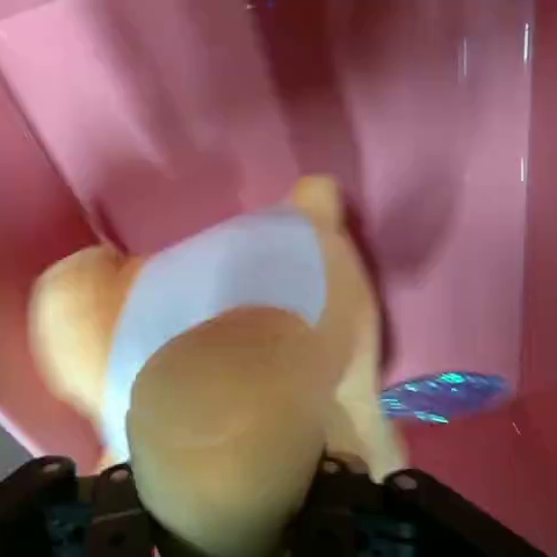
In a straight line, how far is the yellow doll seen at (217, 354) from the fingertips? 0.06 m
